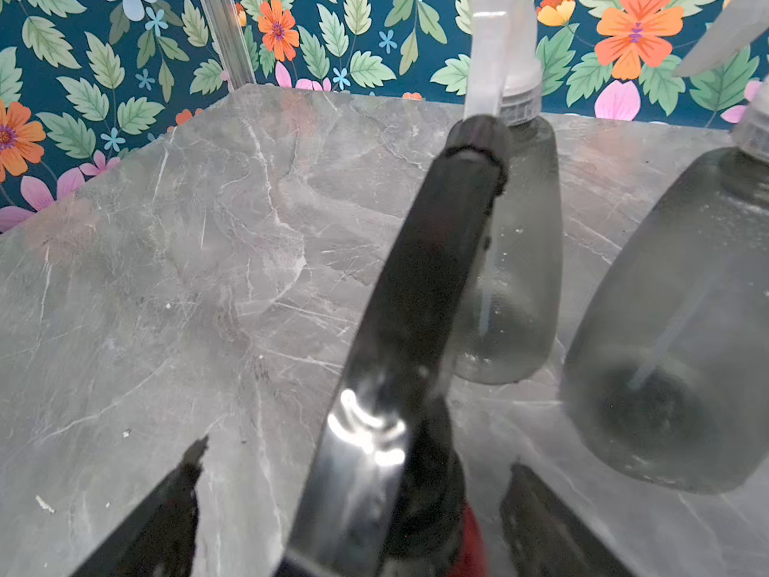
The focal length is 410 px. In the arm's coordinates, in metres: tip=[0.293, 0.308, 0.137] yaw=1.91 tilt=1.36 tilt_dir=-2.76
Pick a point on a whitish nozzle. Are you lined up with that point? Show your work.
Whitish nozzle: at (505, 77)
Where the gripper would land if it went straight down: below the image
Offset right in the image ≈ 0.064 m
Offset up in the image ≈ 0.101 m
Image right, in the arm's axes = (cos(yaw), sin(yaw)) = (cos(1.91), sin(1.91)) = (-0.333, 0.943)
Image up, in the arm's axes = (-sin(yaw), cos(yaw)) = (-0.943, -0.333)
Move = offset right · image right + offset up · image up = 0.064 · (-0.333, 0.943) + 0.101 · (-0.943, -0.333) = (-0.117, 0.027) m
Target = tip + move = (0.293, 0.308) + (-0.117, 0.027) = (0.176, 0.335) m
Length of the move = √((-0.117)² + 0.027²) = 0.120 m
Lined up (within 0.02 m)? 0.120 ≥ 0.02, so no
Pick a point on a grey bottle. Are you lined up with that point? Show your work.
Grey bottle: at (714, 314)
Where the gripper would land if it went straight down: below the image
Offset right in the image ≈ 0.131 m
Offset up in the image ≈ 0.061 m
Image right, in the arm's axes = (cos(yaw), sin(yaw)) = (cos(1.91), sin(1.91)) = (-0.333, 0.943)
Image up, in the arm's axes = (-sin(yaw), cos(yaw)) = (-0.943, -0.333)
Move = offset right · image right + offset up · image up = 0.131 · (-0.333, 0.943) + 0.061 · (-0.943, -0.333) = (-0.101, 0.103) m
Target = tip + move = (0.293, 0.308) + (-0.101, 0.103) = (0.192, 0.411) m
Length of the move = √((-0.101)² + 0.103²) = 0.144 m
Lined up (within 0.02 m)? 0.144 ≥ 0.02, so no
